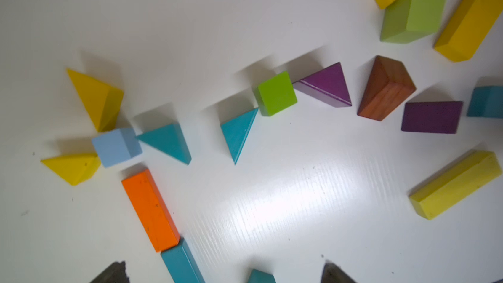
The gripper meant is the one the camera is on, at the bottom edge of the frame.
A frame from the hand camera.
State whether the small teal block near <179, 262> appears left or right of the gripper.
left
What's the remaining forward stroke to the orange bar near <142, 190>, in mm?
118
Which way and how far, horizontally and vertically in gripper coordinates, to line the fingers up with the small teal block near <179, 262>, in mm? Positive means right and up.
(-52, -118)
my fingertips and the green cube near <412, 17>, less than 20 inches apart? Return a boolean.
True
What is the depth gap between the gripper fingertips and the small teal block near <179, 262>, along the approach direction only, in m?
0.097
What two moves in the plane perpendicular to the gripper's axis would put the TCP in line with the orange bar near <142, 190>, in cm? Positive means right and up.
(-8.9, -3.7)
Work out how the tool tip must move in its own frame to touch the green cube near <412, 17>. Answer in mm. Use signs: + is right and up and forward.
(166, 114, 145)
